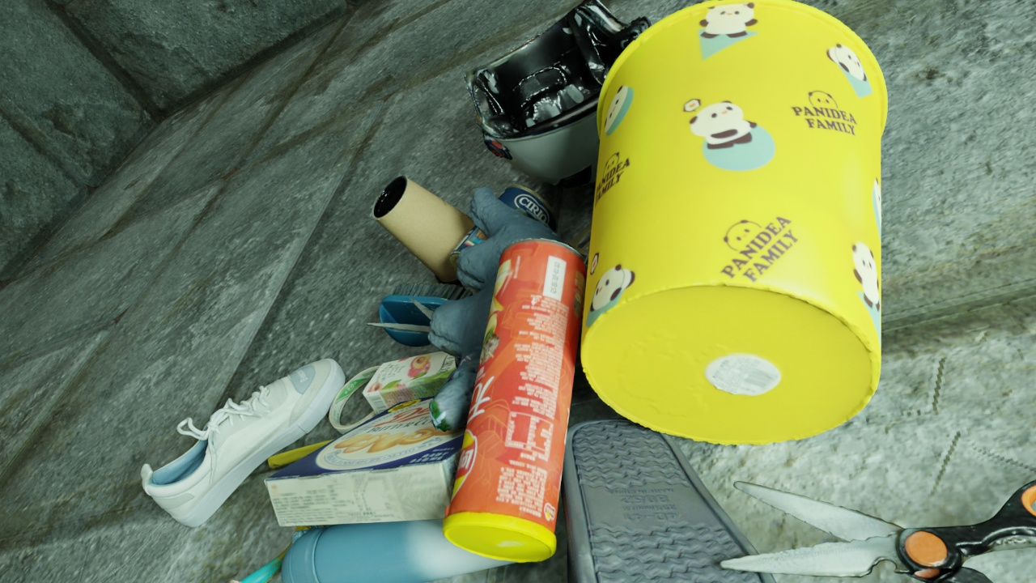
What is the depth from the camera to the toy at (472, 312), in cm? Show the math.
Edges: (542, 221), (438, 428)
True span parallel to the image plane ≈ 20.9 cm
Span in the image = √((542 − 438)² + (428 − 221)²) = 232 px
Focal length ≈ 740 px
Distance = focal length × true span / span in the image = 740 × 20.9 / 232 = 66.7 cm
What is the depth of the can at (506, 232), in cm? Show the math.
Edges: (517, 205), (476, 290)
True span parallel to the image plane ≈ 10.5 cm
Span in the image = √((517 − 476)² + (290 − 205)²) = 94 px
Distance = focal length × true span / span in the image = 740 × 10.5 / 94 = 82.7 cm
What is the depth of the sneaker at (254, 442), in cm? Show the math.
Edges: (160, 507), (332, 359)
True span parallel to the image plane ≈ 25.4 cm
Span in the image = √((332 − 160)² + (507 − 359)²) = 227 px
Distance = focal length × true span / span in the image = 740 × 25.4 / 227 = 82.8 cm
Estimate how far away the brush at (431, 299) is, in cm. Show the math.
Edges: (388, 295), (471, 294)
True span parallel to the image plane ≈ 9.4 cm
Span in the image = √((471 − 388)² + (295 − 294)²) = 83 px
Distance = focal length × true span / span in the image = 740 × 9.4 / 83 = 83.8 cm
